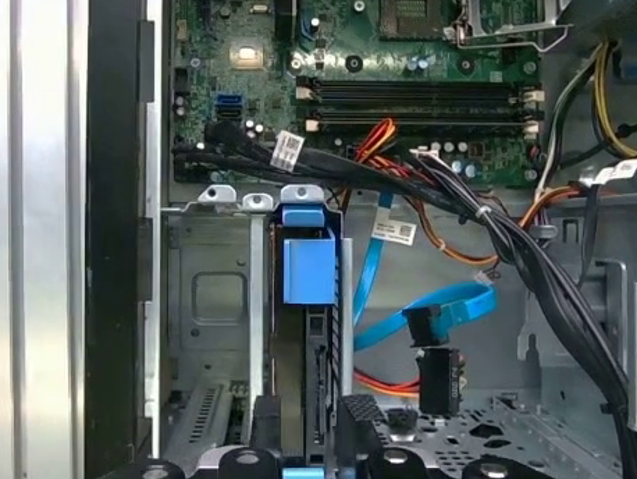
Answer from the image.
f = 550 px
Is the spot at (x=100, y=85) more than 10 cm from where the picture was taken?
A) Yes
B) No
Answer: A) Yes
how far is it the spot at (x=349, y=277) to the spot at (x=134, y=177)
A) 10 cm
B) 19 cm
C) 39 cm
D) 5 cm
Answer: A) 10 cm
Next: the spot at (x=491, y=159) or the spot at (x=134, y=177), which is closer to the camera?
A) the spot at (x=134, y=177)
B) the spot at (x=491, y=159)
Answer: A) the spot at (x=134, y=177)
